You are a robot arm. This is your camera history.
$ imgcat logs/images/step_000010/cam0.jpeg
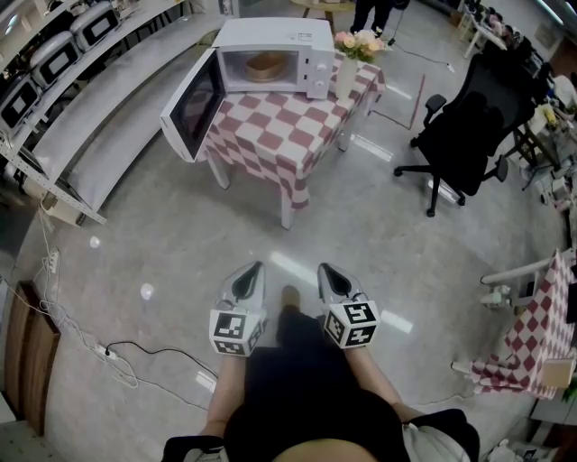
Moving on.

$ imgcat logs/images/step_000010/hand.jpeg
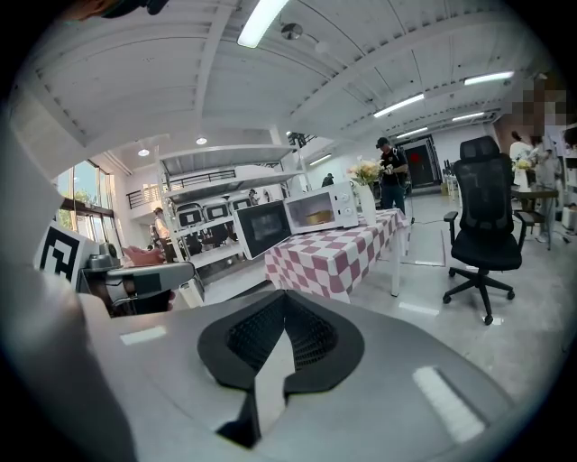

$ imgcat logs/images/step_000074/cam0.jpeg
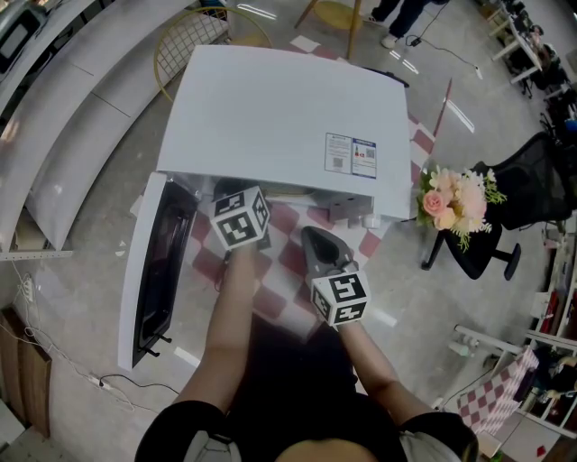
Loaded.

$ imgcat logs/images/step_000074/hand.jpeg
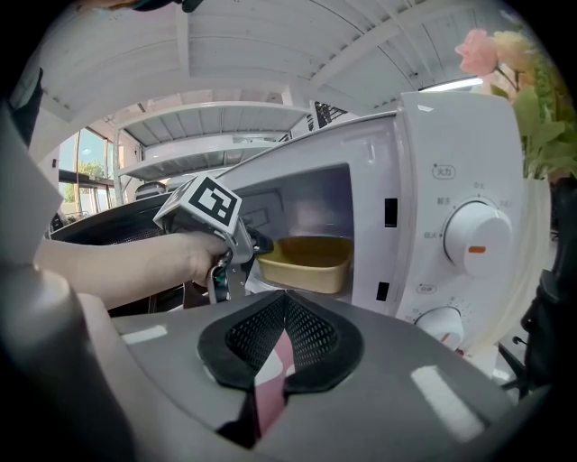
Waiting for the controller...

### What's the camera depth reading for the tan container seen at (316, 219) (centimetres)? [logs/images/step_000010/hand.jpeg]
83.4 cm

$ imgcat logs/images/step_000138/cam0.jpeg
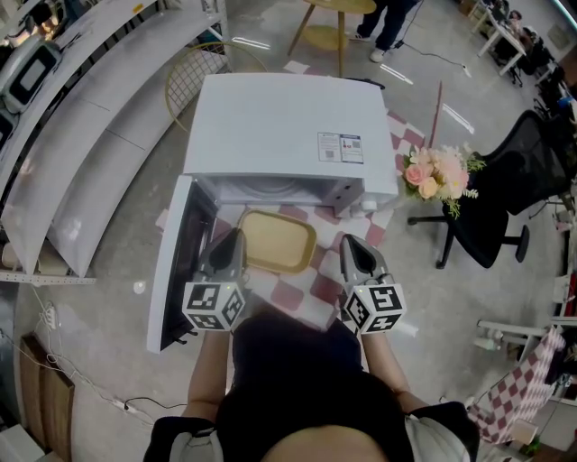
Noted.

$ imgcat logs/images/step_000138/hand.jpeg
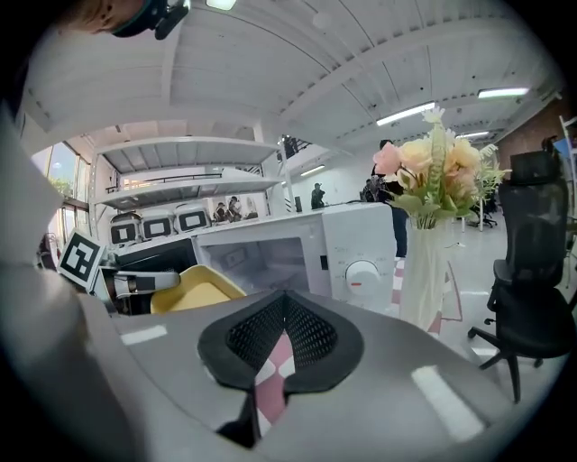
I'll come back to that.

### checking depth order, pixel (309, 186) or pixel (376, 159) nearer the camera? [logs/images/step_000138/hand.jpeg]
Pixel (376, 159)

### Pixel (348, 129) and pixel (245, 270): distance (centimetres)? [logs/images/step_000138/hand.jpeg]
393.3 cm

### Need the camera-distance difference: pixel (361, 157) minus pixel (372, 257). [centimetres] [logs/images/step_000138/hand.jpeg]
347.9 cm

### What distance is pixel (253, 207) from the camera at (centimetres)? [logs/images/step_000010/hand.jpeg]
66.3 cm

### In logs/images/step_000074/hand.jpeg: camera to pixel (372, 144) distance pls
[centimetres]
8.3 cm

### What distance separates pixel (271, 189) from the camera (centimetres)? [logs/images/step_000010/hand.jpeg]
463.7 cm

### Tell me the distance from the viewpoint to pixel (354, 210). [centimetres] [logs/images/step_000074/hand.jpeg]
10.8 cm

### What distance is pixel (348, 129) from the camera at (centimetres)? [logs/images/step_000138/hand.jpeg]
286.4 cm

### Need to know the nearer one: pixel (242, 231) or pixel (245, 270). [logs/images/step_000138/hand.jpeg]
Pixel (242, 231)

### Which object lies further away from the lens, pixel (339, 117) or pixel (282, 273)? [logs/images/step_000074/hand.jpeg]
Pixel (339, 117)

